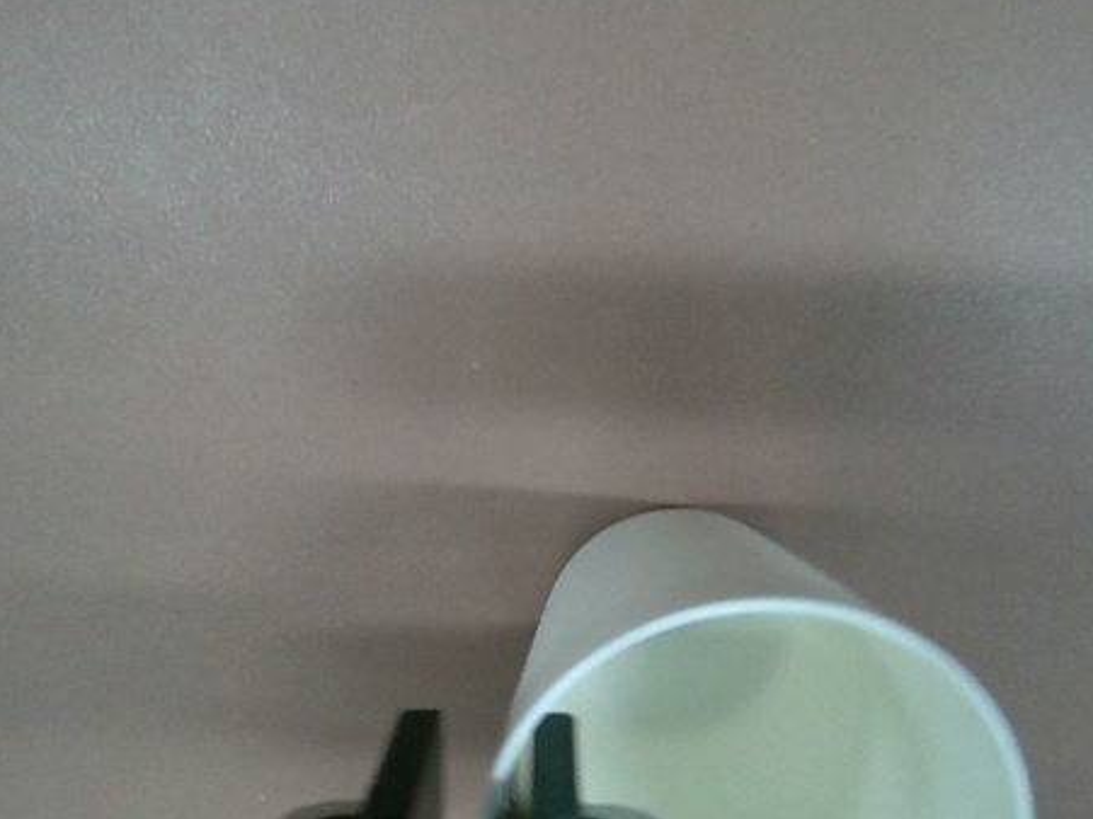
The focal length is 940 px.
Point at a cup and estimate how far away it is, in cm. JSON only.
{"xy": [745, 703], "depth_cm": 21.1}
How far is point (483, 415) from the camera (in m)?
0.198
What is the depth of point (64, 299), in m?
0.191
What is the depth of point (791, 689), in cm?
20.7
